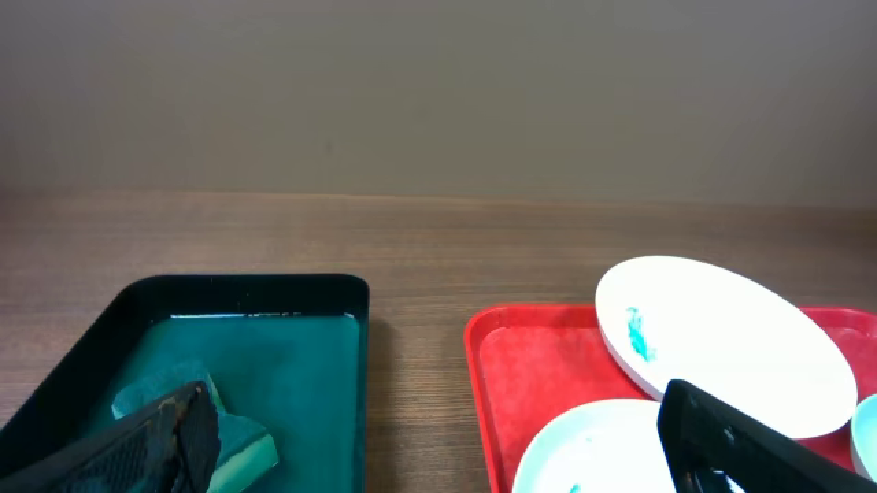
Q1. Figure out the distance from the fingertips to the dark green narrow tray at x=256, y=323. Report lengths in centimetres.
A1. ~30.4 cm.

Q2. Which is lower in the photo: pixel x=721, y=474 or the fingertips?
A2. Pixel x=721, y=474.

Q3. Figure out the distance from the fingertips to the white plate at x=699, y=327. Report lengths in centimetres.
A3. ~37.4 cm.

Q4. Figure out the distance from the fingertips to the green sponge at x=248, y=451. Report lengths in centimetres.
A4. ~19.1 cm.

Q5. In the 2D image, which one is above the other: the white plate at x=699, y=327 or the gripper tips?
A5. The white plate at x=699, y=327.

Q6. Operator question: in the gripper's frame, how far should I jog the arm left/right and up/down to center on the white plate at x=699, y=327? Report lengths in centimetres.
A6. Right: 22.9 cm / down: 16.1 cm.

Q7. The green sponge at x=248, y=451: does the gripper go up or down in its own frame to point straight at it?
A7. Down.

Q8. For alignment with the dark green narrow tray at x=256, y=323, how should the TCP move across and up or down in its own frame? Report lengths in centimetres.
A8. Left: 14.8 cm / down: 14.1 cm.

